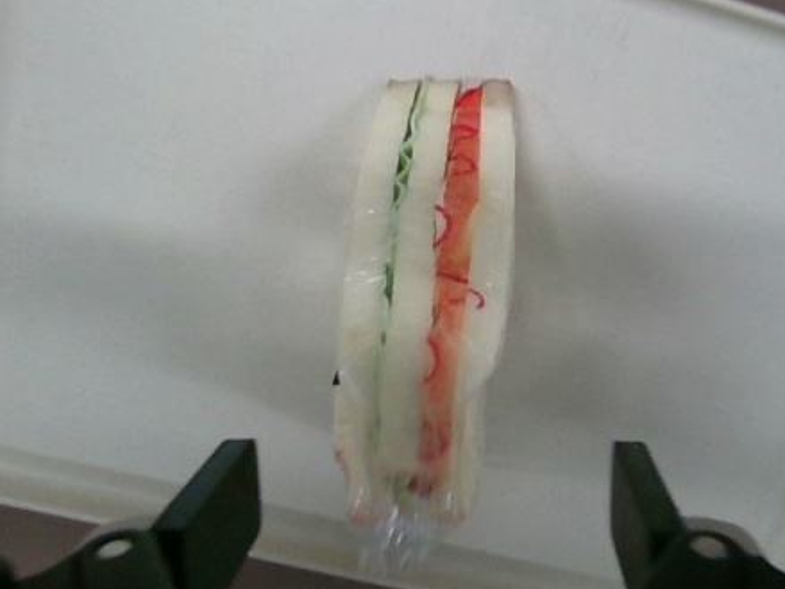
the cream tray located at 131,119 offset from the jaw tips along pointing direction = 4.1 inches
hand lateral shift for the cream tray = left 4.7 inches
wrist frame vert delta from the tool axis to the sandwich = up 1.0 inches
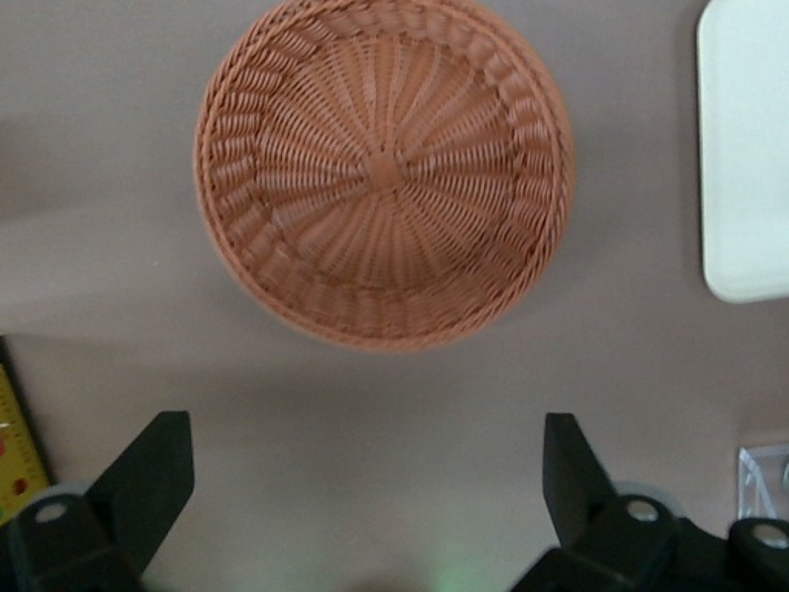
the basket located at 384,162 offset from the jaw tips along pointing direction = 13.6 inches
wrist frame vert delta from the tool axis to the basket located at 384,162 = up 2.0 inches
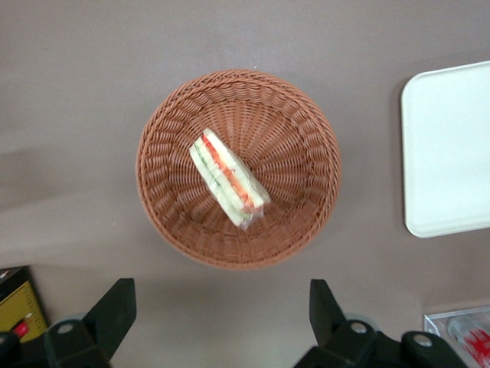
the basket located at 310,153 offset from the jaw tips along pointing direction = 11.9 inches
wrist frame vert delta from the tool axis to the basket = up 2.2 inches
